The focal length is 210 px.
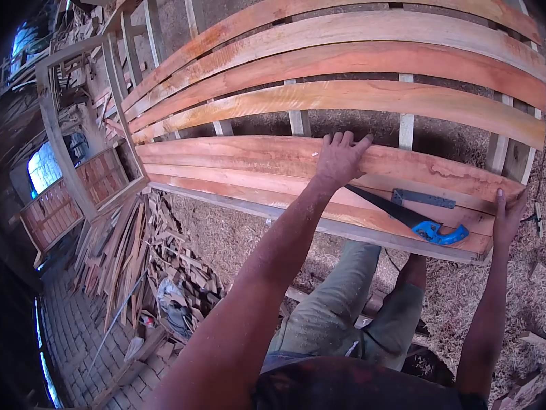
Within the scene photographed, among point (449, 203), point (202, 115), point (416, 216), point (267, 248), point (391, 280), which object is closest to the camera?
point (267, 248)

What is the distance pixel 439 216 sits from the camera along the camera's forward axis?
17.49 inches

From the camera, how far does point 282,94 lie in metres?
0.493

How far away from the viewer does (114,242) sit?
1.920 meters

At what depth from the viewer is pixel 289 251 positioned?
32.4cm

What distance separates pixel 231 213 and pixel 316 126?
0.835 metres

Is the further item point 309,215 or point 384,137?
point 384,137

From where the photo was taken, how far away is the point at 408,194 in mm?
474

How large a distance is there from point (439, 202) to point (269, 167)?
539 millimetres

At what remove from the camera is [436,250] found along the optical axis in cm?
49.2

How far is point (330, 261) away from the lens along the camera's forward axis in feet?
3.985

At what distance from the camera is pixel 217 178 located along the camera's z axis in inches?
34.38

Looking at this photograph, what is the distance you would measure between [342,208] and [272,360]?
1.609 ft

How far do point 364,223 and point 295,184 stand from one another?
0.256 metres

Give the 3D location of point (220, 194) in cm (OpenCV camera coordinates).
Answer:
(-23.6, -4.9, 92.5)

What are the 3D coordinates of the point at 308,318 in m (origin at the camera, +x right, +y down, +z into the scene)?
(0.086, 0.284, 0.466)

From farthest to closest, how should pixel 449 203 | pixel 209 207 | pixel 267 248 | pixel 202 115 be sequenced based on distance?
pixel 209 207
pixel 202 115
pixel 449 203
pixel 267 248

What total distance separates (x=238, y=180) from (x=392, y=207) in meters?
0.559

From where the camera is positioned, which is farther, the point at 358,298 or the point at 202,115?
the point at 202,115

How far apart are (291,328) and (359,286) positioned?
215 mm

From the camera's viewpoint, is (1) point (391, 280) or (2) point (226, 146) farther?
(1) point (391, 280)

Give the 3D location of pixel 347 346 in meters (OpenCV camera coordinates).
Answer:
(0.193, 0.371, 0.432)

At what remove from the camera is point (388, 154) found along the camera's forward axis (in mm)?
421
